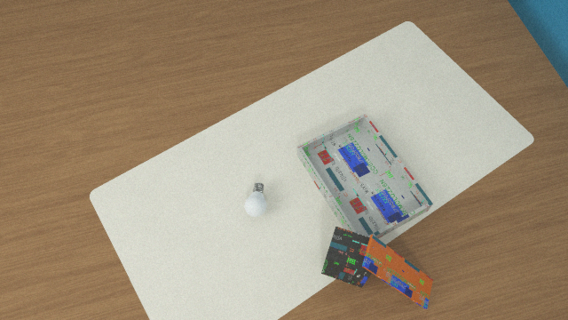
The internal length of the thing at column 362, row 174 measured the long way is 0.181 m.
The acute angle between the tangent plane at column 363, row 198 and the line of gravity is 90°.
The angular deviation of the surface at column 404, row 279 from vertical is 48°.
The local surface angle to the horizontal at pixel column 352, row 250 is 0°.
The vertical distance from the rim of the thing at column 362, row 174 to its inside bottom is 0.025 m.
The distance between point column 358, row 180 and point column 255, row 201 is 0.178 m.
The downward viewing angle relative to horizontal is 62°.
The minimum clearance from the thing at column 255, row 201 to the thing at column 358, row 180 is 0.079 m.
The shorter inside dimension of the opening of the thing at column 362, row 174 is 0.125 m.
